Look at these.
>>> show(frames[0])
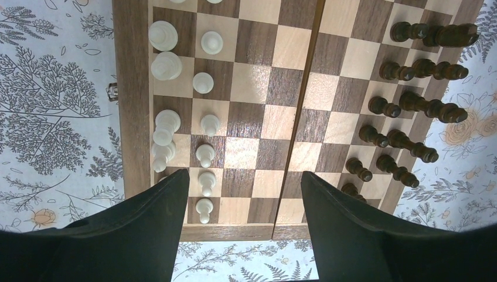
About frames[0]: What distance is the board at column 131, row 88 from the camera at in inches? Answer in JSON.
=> {"value_in": 7.4}
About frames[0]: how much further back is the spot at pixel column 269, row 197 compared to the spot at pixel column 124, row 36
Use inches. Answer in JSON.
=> {"value_in": 2.9}
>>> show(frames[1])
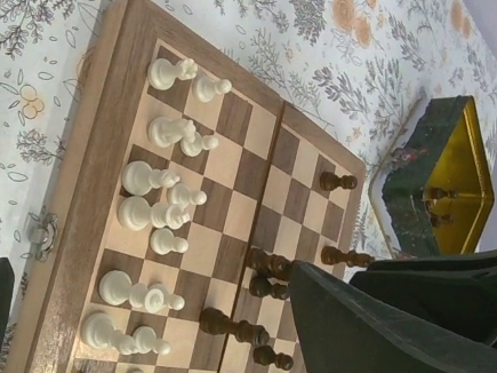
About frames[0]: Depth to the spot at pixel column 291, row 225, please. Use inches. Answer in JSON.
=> {"value_in": 10.5}
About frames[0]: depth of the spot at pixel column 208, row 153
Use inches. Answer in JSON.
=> {"value_in": 8.2}
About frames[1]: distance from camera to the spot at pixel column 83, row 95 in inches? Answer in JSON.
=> {"value_in": 10.5}
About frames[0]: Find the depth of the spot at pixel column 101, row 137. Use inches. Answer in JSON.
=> {"value_in": 8.7}
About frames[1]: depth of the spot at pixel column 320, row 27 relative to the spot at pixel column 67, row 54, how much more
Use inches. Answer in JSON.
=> {"value_in": 7.8}
